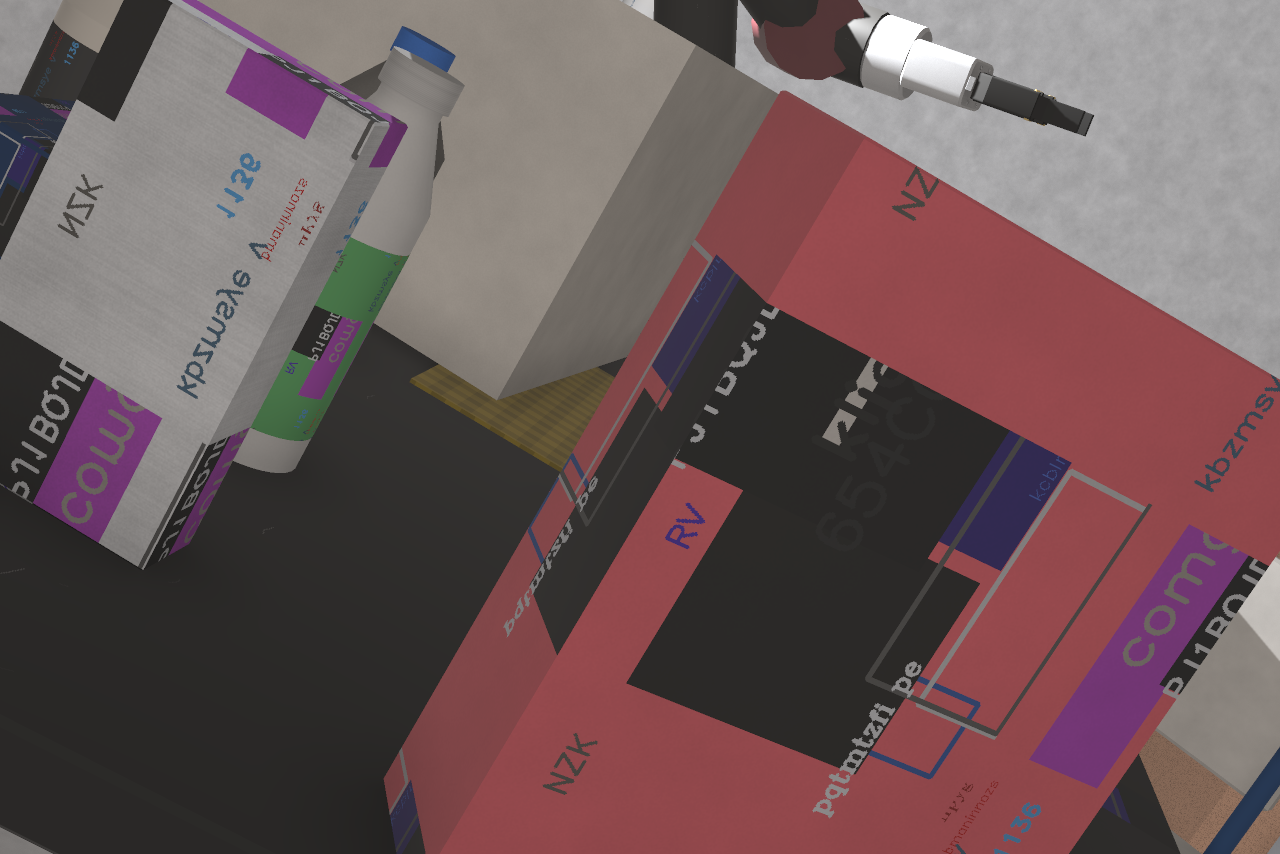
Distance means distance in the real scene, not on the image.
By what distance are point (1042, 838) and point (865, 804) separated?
5.7 cm

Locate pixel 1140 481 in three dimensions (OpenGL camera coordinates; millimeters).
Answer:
(128, -14, -420)

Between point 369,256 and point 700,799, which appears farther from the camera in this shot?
point 369,256

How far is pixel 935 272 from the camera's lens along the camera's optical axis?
15.11 inches

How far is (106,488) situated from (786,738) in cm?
22.5

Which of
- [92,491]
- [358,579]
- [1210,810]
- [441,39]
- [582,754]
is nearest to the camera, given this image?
[582,754]

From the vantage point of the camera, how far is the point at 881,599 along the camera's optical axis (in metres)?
0.414

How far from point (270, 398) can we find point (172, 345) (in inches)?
5.13

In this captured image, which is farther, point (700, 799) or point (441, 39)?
point (441, 39)

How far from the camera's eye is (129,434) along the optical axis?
1.636 feet

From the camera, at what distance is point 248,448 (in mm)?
627

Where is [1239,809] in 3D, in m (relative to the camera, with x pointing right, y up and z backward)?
(0.796, -0.508, -2.175)

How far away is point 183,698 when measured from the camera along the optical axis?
0.451m

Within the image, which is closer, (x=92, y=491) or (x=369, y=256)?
(x=92, y=491)

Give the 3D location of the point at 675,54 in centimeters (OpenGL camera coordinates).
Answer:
(1.9, 19.6, -86.2)

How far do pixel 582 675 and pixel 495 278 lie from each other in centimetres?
52.0

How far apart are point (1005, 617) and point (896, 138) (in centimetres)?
361.0

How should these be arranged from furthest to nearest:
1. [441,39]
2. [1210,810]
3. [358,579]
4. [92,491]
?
[1210,810], [441,39], [358,579], [92,491]

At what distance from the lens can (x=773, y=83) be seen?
386.4cm

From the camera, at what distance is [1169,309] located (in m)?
4.087

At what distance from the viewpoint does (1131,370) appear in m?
0.407

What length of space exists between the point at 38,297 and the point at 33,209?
2.6cm

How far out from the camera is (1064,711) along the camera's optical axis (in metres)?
0.441
